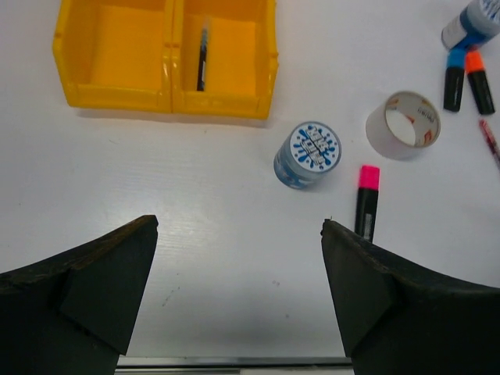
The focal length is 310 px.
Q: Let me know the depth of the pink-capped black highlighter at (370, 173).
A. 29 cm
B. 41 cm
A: B
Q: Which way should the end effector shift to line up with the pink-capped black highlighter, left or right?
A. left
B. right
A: B
